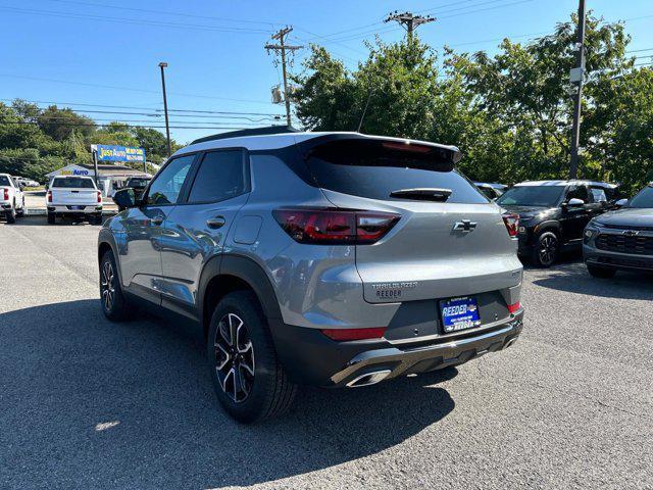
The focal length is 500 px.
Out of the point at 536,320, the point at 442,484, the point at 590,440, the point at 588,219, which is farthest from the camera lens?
the point at 588,219

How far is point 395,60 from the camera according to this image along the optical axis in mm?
22188

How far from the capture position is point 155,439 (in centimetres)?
299

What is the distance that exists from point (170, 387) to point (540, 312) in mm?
4444

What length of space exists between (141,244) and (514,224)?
10.7 feet

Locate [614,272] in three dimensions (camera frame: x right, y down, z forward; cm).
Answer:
(499, 47, 866)

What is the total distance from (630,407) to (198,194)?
3.46 meters

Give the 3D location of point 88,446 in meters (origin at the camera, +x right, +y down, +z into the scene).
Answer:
(-1.39, 1.17, 2.91)

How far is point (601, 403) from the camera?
353cm

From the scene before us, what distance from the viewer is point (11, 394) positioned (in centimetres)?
362

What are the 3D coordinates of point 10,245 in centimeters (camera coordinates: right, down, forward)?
(-785, 1, 1245)

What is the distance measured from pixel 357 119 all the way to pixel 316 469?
2042 centimetres

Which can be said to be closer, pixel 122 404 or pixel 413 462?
pixel 413 462

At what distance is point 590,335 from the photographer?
5.18m

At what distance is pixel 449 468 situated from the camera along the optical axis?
8.89 ft

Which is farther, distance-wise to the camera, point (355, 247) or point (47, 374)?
point (47, 374)

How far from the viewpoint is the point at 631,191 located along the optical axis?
1512cm

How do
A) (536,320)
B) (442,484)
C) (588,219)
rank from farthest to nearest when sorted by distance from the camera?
1. (588,219)
2. (536,320)
3. (442,484)

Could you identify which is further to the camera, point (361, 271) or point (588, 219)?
point (588, 219)

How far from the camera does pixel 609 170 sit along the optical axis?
15.8 metres

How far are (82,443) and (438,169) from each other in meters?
2.82

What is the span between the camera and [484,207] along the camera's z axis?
3.31 metres

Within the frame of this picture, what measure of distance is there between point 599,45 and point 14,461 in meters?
18.7
